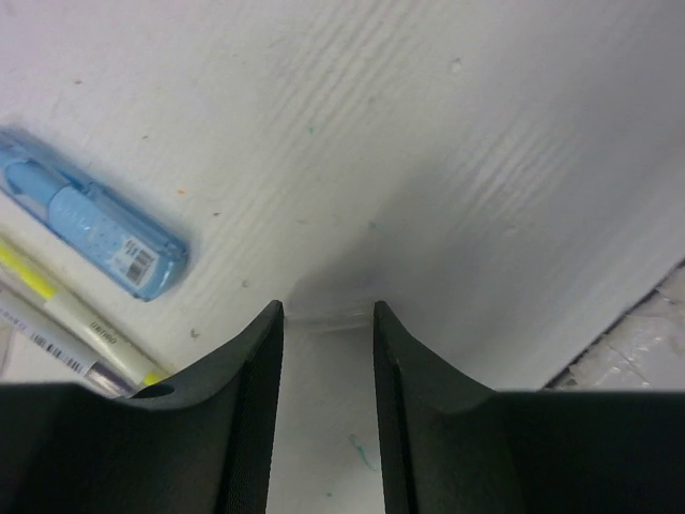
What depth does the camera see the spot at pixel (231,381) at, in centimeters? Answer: 7.9 centimeters
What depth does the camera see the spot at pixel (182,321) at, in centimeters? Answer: 16.6 centimeters
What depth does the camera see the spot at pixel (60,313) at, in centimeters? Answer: 17.1 centimeters
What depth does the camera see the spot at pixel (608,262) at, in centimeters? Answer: 13.7 centimeters
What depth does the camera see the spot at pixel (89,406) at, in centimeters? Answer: 3.8 centimeters
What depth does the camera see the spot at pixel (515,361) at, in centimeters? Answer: 15.1 centimeters
